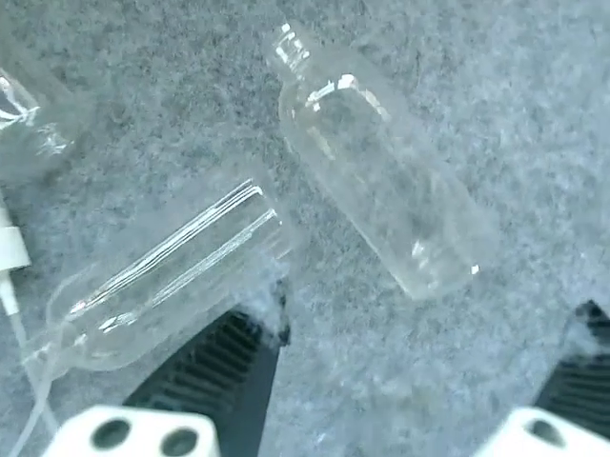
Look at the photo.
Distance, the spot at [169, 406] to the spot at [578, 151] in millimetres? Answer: 192 mm.
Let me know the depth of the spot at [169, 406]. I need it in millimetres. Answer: 83 mm.
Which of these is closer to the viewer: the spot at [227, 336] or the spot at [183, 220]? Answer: The spot at [227, 336].
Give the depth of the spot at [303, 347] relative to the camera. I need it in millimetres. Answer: 189 mm.
